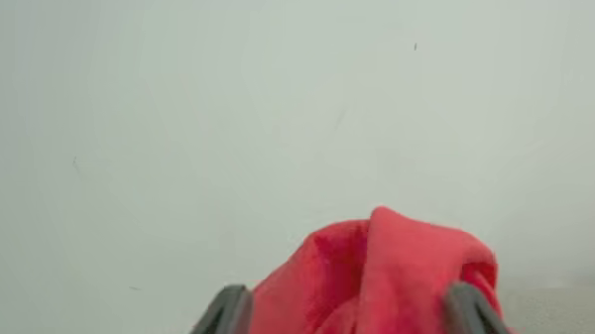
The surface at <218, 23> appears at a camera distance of 61 centimeters.
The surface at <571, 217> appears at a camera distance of 98 centimeters.
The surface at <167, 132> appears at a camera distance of 62 centimeters.
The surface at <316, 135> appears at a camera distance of 70 centimeters.
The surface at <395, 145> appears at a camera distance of 75 centimeters.
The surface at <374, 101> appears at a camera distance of 72 centimeters.
